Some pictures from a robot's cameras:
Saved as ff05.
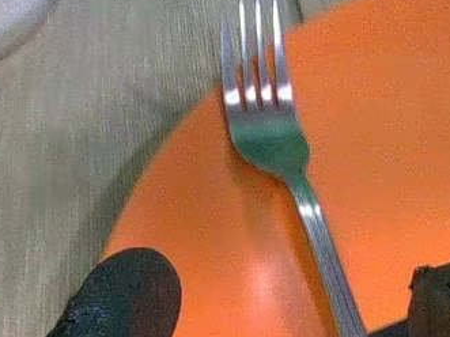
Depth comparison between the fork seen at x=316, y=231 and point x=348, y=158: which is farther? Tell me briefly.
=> Point x=348, y=158 is more distant.
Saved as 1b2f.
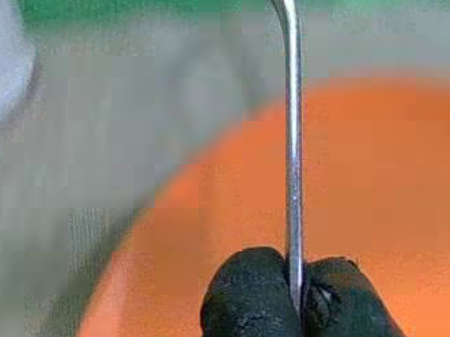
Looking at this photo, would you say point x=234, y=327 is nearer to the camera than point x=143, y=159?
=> yes
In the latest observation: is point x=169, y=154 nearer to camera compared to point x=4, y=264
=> no
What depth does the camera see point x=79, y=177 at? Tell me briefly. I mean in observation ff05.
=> 0.184 m from the camera.
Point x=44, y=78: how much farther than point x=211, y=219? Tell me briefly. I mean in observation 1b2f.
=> Point x=44, y=78 is 0.062 m farther back.
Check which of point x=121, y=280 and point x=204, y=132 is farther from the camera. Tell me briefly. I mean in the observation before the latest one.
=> Point x=204, y=132, by depth.
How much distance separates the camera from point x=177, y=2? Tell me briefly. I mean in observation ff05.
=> Roughly 0.229 m from the viewpoint.
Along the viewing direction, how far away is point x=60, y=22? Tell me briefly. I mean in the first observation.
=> The depth is 0.224 m.
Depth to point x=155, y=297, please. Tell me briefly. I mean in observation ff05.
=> Approximately 0.086 m.
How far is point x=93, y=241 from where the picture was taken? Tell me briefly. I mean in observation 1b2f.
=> Looks like 0.192 m.
